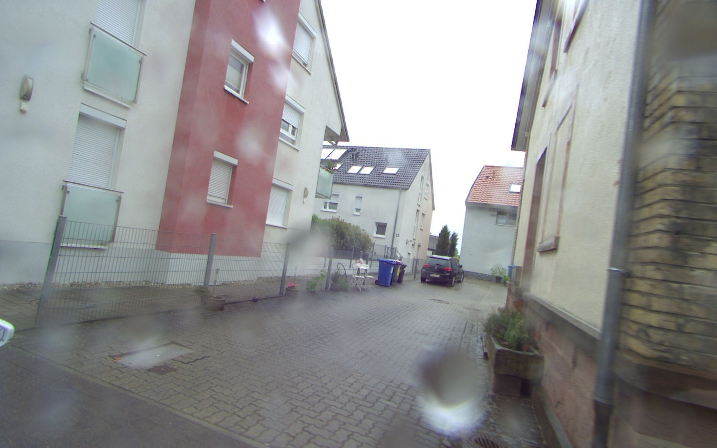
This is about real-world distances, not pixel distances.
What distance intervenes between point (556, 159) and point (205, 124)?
7611 mm

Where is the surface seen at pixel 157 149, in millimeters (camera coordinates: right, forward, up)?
(-4598, 8345, 1831)

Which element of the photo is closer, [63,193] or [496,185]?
[63,193]

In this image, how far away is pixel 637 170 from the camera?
7.22ft

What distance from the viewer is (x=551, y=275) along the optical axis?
4943 millimetres

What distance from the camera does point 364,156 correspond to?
32.2 m

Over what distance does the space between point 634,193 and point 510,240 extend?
27.9m

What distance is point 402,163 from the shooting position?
98.7 feet

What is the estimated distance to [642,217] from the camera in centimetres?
219

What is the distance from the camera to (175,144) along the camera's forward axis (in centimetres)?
864

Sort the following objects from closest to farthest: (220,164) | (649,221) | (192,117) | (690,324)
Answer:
(690,324) < (649,221) < (192,117) < (220,164)

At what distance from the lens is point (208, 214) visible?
9.29 meters

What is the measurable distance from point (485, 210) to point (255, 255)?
22.4m

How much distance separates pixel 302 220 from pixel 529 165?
8.20 m

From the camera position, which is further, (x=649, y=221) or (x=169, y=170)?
(x=169, y=170)

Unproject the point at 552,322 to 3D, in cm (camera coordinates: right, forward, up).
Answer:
(240, 460, -107)

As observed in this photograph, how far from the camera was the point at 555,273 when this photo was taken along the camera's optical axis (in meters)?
4.65

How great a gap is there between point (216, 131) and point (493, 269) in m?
23.5

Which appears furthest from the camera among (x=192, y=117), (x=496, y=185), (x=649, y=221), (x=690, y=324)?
(x=496, y=185)

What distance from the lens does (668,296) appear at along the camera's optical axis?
6.20 ft

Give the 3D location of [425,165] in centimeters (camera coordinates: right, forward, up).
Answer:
(554, 3113, 559)

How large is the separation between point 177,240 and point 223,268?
176 centimetres

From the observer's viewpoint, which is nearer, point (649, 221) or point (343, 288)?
point (649, 221)
